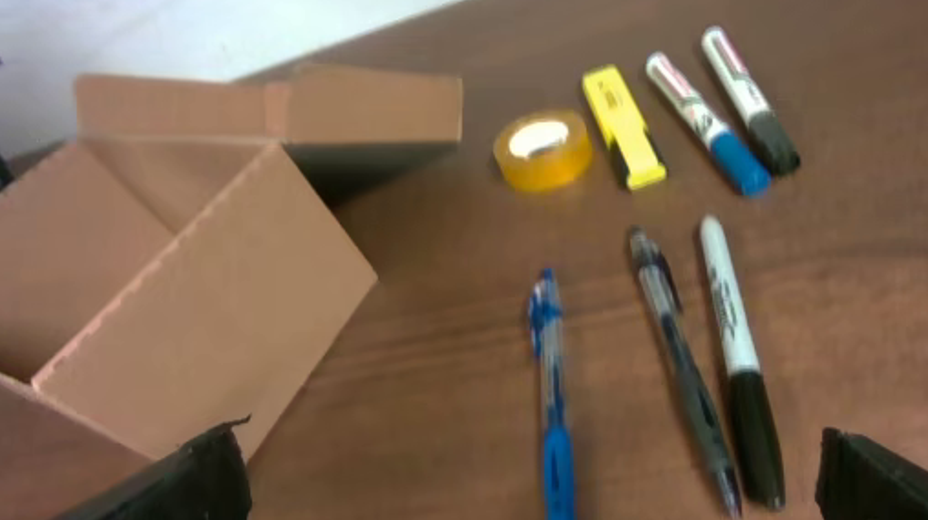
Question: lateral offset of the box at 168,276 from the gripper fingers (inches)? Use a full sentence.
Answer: To line the gripper up with the box at 168,276, it needs to move 5.8 in to the left.

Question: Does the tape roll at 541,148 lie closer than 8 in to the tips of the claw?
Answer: no

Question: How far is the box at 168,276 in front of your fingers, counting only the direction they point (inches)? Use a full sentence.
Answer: Along the tool axis, the box at 168,276 sits beyond the tool tip by 5.3 in.

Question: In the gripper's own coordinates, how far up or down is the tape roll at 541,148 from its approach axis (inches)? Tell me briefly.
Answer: The gripper should go 1.0 in down.

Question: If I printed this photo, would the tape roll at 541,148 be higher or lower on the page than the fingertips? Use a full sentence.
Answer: In the photo, the tape roll at 541,148 appears higher than the fingertips.

